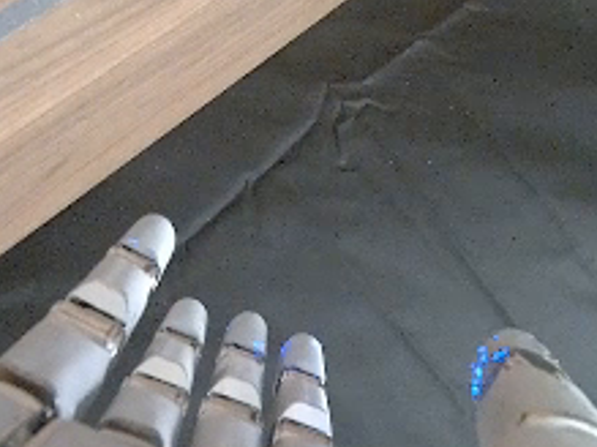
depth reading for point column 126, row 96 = 422 millimeters
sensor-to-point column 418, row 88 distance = 633 millimeters
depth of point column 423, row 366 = 562 millimeters
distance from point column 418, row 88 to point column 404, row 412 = 294 millimeters
